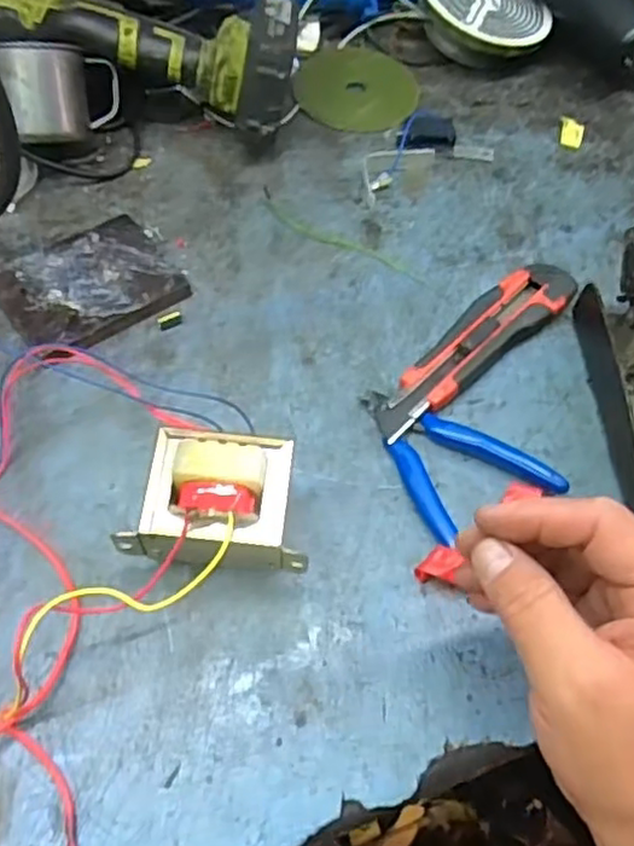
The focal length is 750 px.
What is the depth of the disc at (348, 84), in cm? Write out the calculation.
Edge pixels: (293, 89), (419, 89)
Physical span across the view ≈ 10.4 cm
Span in the image = 419 − 293 = 126 px
Distance = focal length × physical span / span in the image = 750 × 10.4 / 126 = 61.9 cm
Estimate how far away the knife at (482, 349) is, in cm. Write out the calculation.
Edge pixels: (376, 421), (563, 270)
Physical span across the view ≈ 15.1 cm
Span in the image = √((563 − 376)² + (421 − 270)²) = 240 px
Distance = focal length × physical span / span in the image = 750 × 15.1 / 240 = 47.2 cm
